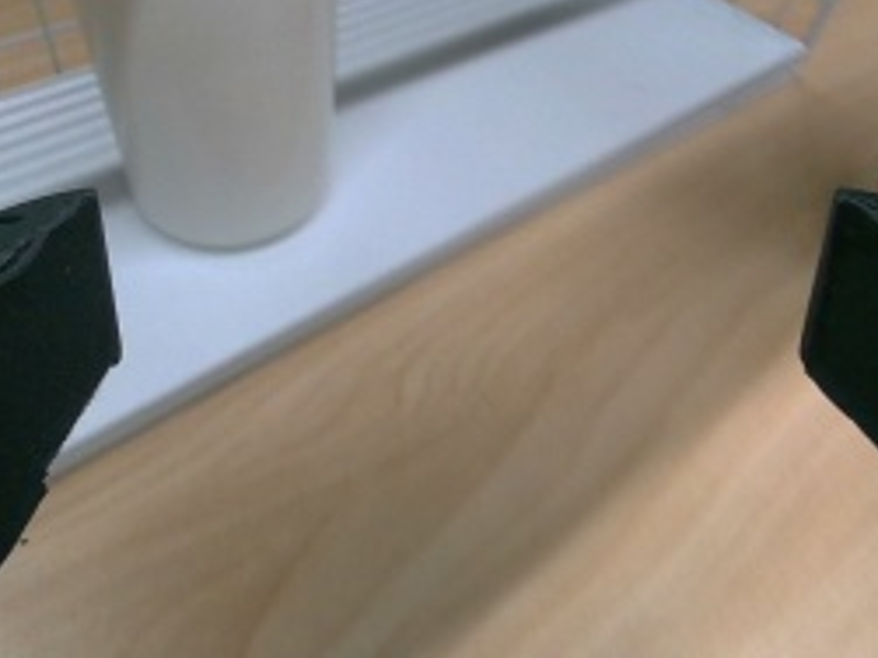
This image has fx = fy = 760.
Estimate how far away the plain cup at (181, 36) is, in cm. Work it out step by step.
Physical size ≈ 6.2 cm
Edge pixels: (89, 36), (334, 36)
Size in the image = 334 - 89 = 245 px
Depth = focal length * physical size / size in the image = 760 * 6.2 / 245 = 19.2 cm
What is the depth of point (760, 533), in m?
0.208
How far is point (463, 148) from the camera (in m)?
0.288
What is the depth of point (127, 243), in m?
0.243
